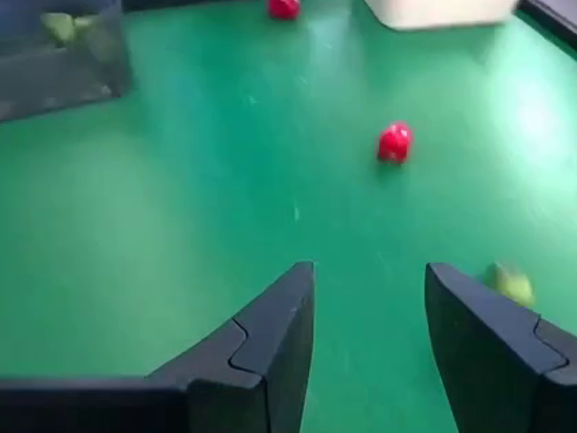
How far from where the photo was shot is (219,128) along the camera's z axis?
0.402 metres

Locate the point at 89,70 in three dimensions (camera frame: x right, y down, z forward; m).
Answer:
(-0.166, -0.123, 0.398)

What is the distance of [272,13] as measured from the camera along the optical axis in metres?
0.532

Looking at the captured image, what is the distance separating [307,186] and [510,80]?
0.914ft

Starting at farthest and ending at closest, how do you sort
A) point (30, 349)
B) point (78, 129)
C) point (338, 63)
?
point (338, 63), point (78, 129), point (30, 349)

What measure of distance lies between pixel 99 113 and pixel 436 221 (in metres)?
0.303

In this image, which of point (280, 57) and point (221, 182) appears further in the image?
point (280, 57)

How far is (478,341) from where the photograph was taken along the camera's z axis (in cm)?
7.4

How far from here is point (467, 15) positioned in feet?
1.699

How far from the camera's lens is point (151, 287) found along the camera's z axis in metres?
0.301

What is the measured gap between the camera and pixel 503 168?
37.5 centimetres

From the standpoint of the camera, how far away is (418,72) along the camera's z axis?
1.536 ft

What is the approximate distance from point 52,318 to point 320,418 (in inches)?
6.76

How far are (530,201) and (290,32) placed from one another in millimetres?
322

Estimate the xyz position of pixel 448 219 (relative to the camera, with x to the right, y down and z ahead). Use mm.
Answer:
(125, 2, 339)

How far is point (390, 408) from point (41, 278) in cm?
23.3

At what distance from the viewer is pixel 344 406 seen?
9.95 inches

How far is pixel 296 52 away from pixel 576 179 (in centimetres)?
30.7

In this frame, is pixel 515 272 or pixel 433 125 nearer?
pixel 515 272

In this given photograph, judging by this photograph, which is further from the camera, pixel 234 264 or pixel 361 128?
pixel 361 128

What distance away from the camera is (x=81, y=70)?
1.297ft

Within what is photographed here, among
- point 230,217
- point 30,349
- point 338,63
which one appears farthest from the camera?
point 338,63

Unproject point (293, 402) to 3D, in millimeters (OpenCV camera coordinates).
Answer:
(1, 32, 77)
